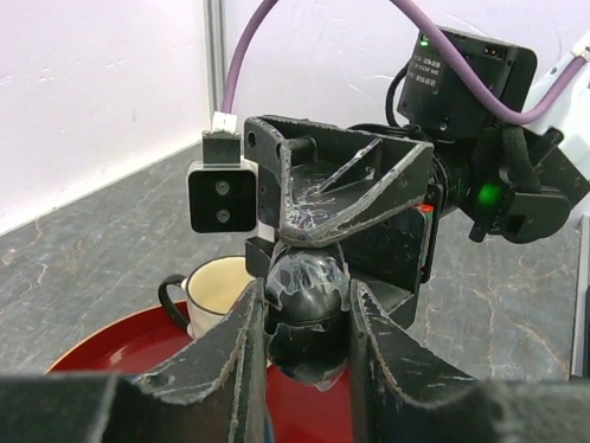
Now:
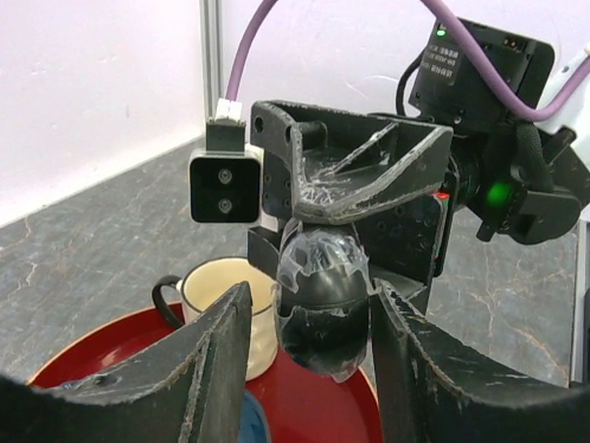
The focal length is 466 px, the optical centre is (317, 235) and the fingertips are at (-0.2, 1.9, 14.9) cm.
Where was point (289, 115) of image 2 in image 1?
[279, 132]
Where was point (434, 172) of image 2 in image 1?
[415, 187]
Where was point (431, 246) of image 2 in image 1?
[417, 257]
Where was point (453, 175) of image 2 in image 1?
[436, 187]
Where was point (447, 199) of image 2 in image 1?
[431, 211]
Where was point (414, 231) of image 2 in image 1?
[400, 242]
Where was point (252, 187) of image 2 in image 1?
[249, 197]
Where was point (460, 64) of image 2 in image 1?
[443, 73]
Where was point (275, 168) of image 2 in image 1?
[269, 180]
